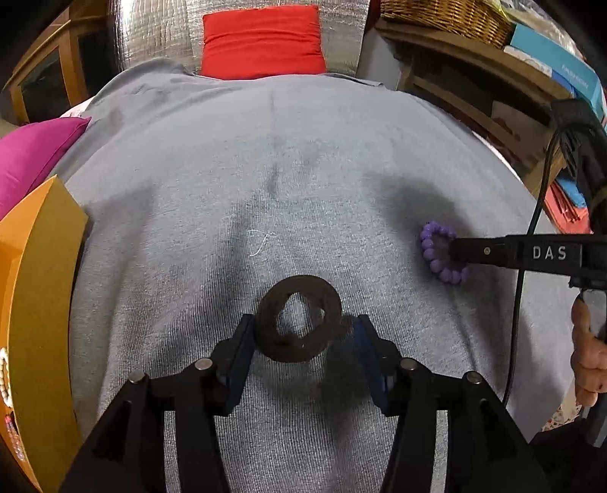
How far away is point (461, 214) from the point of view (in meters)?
0.193

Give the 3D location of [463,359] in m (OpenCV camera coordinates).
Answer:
(0.104, 0.064, 0.115)

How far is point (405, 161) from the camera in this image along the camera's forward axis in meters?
0.233

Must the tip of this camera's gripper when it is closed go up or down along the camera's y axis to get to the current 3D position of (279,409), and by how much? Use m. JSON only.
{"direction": "down", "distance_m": 0.040}

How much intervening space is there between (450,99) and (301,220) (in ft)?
2.934

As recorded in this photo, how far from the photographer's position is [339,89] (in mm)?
391

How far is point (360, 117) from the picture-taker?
0.293 metres

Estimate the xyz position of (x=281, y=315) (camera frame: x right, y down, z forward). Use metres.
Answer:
(-0.012, 0.030, 0.126)

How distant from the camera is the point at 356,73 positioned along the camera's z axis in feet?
2.374

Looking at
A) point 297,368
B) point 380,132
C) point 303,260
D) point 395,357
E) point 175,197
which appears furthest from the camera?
point 380,132

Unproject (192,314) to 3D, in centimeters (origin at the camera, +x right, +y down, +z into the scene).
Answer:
(-6.4, 3.1, 12.2)

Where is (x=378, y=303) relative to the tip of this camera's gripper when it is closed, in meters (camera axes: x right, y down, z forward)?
(0.046, -0.009, 0.004)

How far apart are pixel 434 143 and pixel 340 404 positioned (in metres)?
0.359

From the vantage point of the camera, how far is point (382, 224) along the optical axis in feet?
0.559

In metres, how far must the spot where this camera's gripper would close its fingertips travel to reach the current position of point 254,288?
0.034

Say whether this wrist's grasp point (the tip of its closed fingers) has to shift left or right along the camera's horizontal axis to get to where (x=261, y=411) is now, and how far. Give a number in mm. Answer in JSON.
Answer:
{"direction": "left", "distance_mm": 21}

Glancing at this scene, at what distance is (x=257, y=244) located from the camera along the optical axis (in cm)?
15.2

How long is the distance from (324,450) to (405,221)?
17.1 centimetres

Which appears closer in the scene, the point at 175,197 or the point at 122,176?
the point at 175,197

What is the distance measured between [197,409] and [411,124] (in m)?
0.435

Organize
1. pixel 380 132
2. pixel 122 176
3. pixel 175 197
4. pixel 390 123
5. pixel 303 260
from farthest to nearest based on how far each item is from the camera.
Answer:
pixel 390 123 > pixel 380 132 > pixel 122 176 > pixel 175 197 > pixel 303 260

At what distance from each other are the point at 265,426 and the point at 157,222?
0.544 ft

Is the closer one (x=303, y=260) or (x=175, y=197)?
(x=303, y=260)

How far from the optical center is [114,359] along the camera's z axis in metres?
0.099

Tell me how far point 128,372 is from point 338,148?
26.8 cm

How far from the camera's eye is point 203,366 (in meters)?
0.075

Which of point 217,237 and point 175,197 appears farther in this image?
point 175,197
